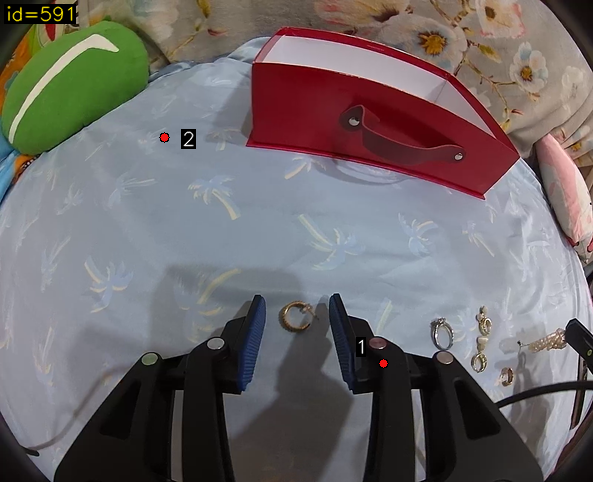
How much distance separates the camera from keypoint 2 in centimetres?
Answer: That's 21.2 centimetres.
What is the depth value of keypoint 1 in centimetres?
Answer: Around 6.4 centimetres.
